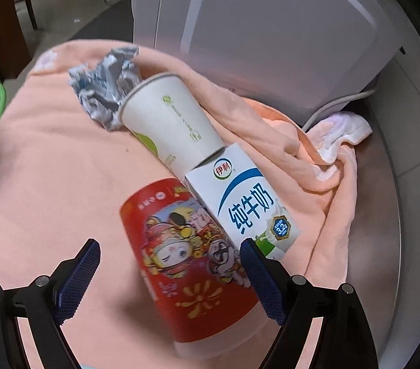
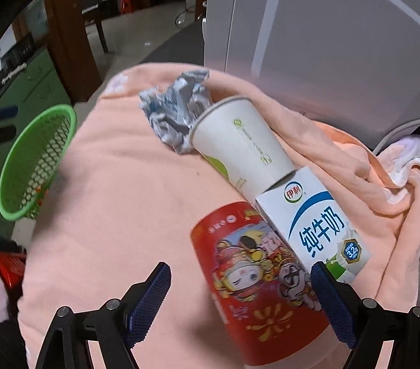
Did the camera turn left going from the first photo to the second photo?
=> yes
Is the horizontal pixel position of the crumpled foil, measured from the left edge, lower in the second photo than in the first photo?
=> no
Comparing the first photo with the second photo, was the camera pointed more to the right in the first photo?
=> yes
